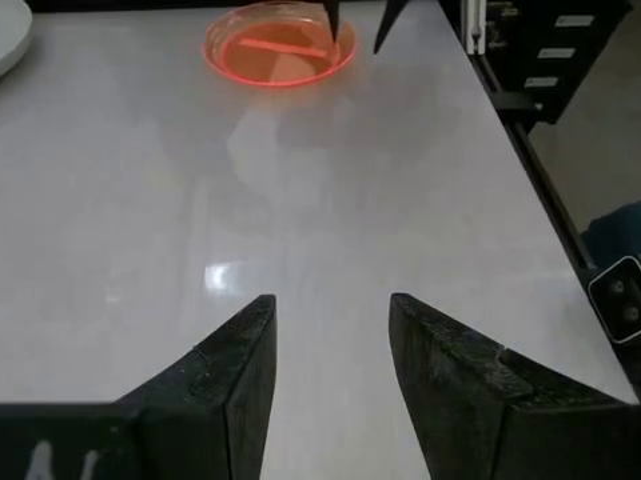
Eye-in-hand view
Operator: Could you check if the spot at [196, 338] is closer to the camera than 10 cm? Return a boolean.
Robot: False
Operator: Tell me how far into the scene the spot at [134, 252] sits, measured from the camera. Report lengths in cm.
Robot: 29.6 cm.
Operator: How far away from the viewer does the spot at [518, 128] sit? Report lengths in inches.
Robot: 15.8 in.
